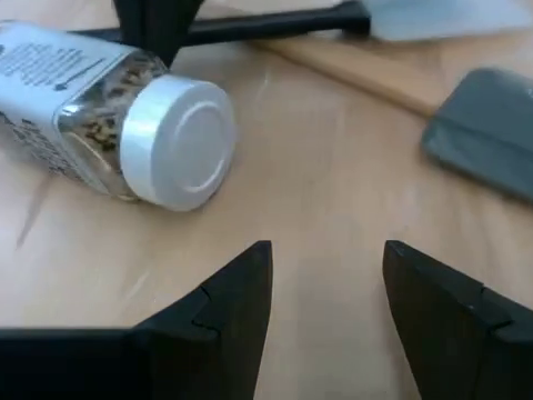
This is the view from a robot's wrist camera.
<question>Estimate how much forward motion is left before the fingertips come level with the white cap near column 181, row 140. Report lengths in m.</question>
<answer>Close to 0.02m.</answer>
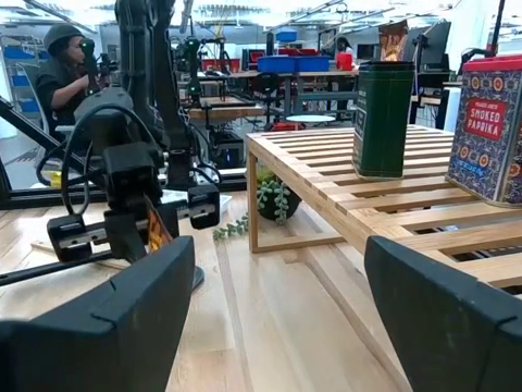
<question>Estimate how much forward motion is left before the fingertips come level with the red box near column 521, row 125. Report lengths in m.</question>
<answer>Close to 0.10m.</answer>
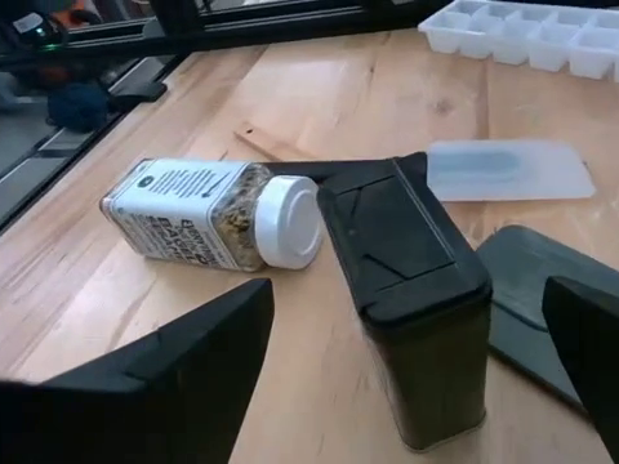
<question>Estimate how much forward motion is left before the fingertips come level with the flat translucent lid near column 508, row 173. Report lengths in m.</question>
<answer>Close to 0.13m.</answer>
